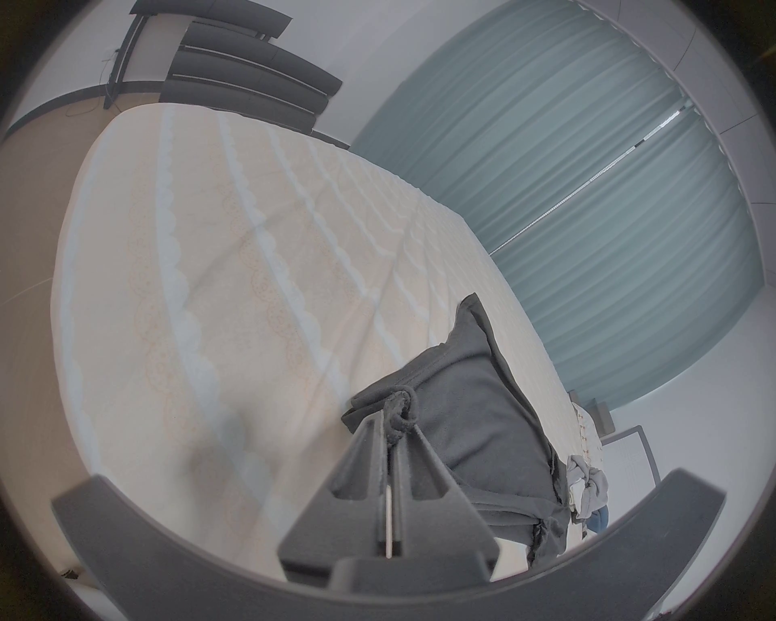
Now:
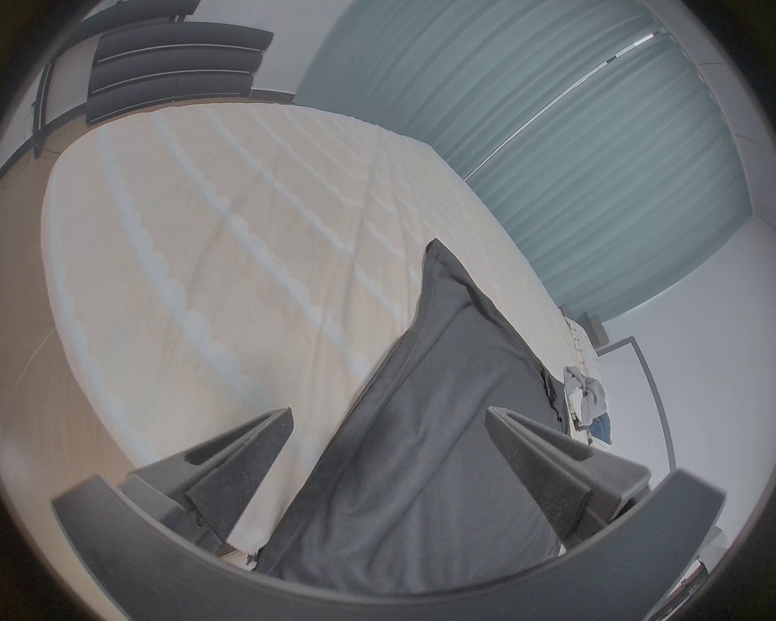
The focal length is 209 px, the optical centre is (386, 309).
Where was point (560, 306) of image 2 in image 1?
[569, 391]
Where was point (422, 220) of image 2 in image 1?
[448, 284]
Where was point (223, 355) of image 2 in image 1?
[205, 372]
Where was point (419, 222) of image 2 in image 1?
[445, 286]
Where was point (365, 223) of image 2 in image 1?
[394, 275]
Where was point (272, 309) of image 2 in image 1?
[276, 338]
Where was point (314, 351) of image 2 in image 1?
[310, 398]
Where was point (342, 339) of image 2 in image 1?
[345, 393]
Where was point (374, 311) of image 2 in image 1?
[386, 369]
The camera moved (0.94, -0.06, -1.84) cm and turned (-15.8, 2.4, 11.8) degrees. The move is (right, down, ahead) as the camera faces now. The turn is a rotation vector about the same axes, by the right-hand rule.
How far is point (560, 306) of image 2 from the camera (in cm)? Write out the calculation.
Match in image 1: (569, 391)
Lens distortion: too large to triangulate
Estimated depth ≈ 149.0 cm
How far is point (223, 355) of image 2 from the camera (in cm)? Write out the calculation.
Match in image 1: (205, 372)
Lens distortion: too large to triangulate
Estimated depth ≈ 11.0 cm
